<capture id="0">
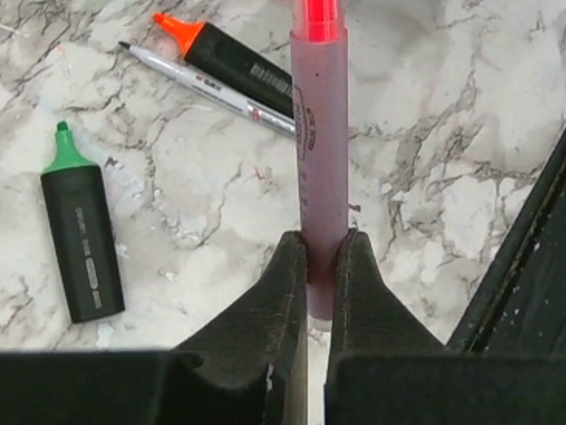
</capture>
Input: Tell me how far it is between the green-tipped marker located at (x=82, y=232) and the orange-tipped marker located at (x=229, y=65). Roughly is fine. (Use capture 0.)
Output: 5 in
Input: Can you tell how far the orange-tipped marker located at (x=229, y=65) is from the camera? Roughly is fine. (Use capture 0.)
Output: 14 in
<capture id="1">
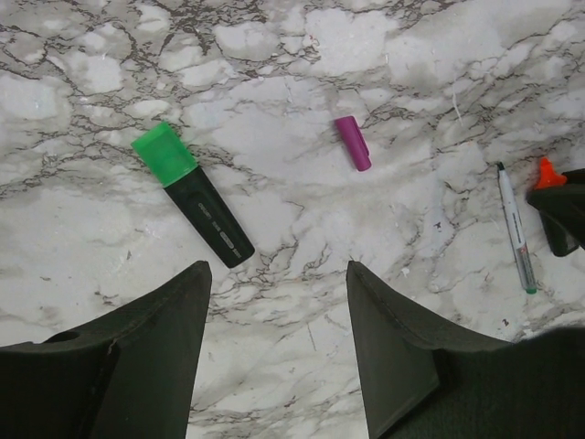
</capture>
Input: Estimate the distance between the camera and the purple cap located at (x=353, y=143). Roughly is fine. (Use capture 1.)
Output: 10 in
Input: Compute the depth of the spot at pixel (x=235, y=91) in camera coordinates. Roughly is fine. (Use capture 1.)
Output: 9 in
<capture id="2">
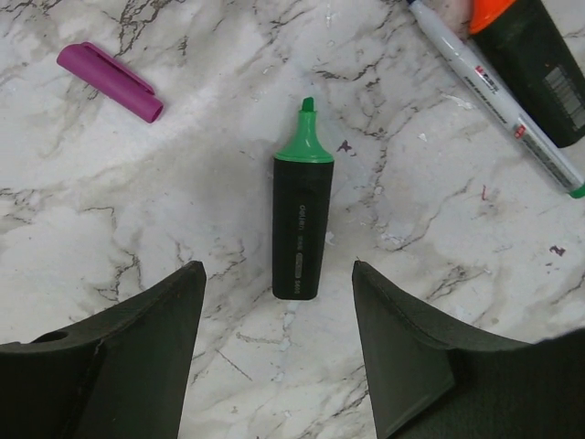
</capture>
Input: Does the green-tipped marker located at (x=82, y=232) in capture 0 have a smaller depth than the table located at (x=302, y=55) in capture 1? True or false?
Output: false
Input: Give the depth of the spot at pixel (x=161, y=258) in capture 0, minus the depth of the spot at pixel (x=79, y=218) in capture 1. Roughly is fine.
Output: 3 in
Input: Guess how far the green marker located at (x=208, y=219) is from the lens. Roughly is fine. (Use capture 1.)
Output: 9 in
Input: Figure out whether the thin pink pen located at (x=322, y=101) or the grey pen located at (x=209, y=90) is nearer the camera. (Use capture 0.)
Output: the thin pink pen
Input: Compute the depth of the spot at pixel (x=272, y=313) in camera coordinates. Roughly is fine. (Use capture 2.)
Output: 8 in
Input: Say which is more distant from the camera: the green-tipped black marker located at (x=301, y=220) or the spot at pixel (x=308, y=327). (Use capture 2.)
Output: the spot at pixel (x=308, y=327)
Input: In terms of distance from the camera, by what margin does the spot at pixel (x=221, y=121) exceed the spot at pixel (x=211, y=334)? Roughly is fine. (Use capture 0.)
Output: 10 in
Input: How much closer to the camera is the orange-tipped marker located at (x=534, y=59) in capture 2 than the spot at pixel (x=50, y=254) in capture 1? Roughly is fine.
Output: 3 in
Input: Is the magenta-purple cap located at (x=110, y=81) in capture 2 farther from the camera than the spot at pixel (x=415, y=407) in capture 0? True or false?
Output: true
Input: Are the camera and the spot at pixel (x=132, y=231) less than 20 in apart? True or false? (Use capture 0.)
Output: true
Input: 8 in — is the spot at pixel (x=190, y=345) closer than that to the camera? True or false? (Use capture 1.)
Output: true
